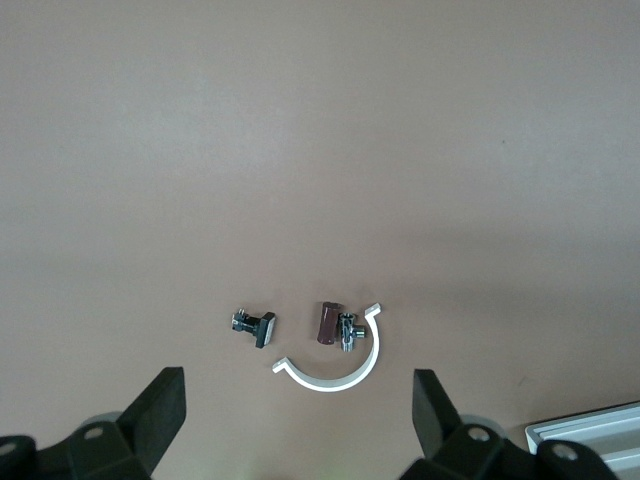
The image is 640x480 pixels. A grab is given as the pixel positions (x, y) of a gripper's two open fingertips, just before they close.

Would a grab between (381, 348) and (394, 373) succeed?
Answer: No

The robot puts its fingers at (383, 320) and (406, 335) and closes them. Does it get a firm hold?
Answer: No

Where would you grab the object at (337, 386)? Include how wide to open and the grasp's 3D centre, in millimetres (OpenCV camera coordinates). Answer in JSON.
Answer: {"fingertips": [[343, 366], [356, 390]], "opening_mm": 49, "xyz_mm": [44, 219, 632]}

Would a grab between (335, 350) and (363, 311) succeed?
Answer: No

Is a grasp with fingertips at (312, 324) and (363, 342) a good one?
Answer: Yes

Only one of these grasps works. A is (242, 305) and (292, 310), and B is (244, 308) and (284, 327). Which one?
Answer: B

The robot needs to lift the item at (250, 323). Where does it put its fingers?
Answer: [[251, 341], [265, 306]]

